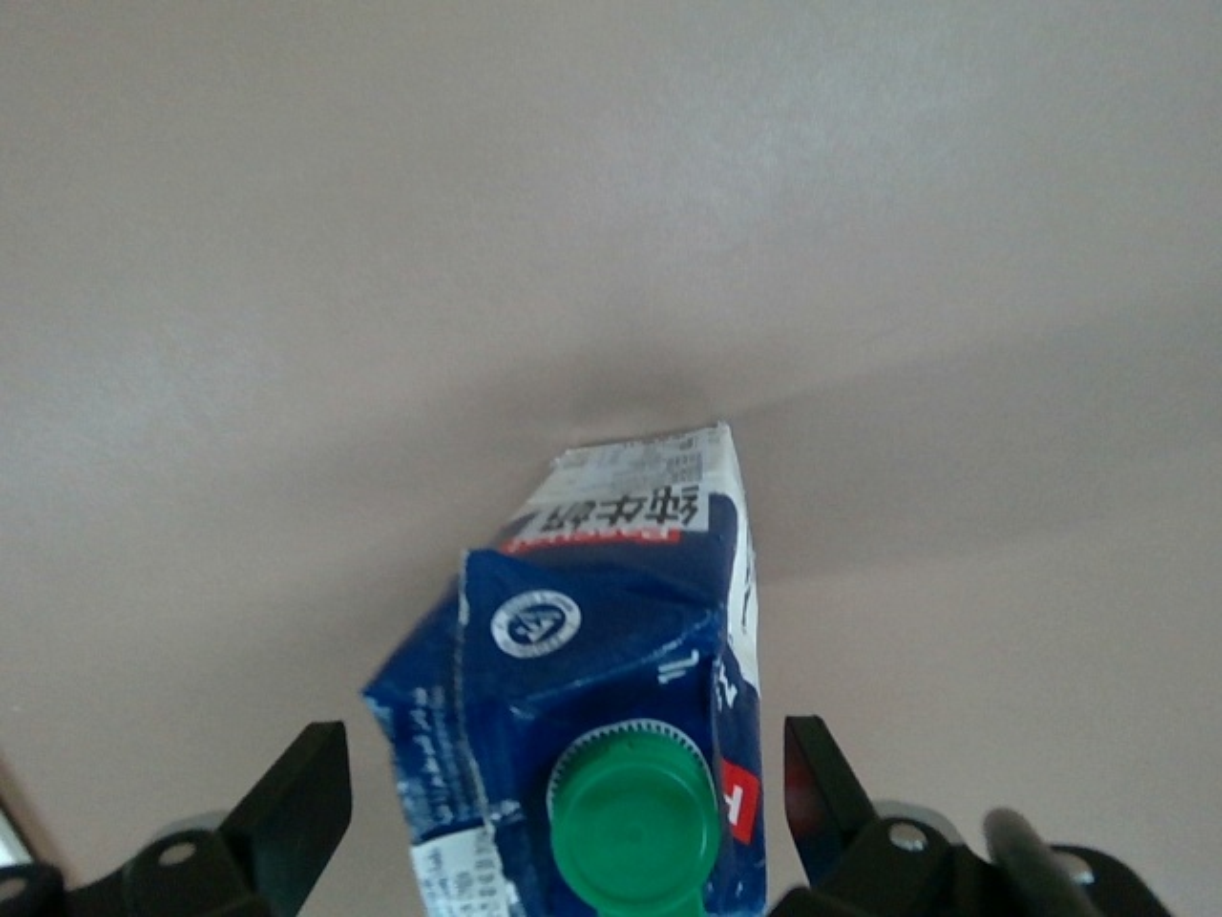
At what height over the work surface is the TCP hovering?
around 0.170 metres
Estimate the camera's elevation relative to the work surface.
around 0.311 metres
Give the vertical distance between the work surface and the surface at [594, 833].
around 0.203 metres
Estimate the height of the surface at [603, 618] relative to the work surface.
around 0.175 metres
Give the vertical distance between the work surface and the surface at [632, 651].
around 0.186 metres
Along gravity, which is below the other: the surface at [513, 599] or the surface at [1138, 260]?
the surface at [1138, 260]
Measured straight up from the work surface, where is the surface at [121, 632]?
around 0.000 metres
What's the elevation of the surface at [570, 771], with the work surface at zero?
around 0.199 metres
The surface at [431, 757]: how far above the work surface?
around 0.196 metres
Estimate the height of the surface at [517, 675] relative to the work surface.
around 0.188 metres
